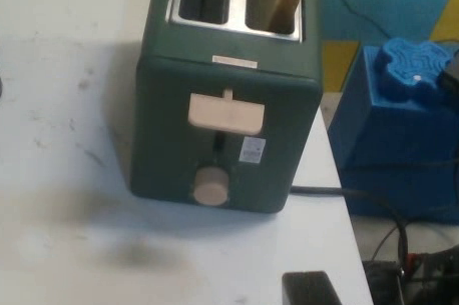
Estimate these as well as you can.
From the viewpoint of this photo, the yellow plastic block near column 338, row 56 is 1.332 m away.
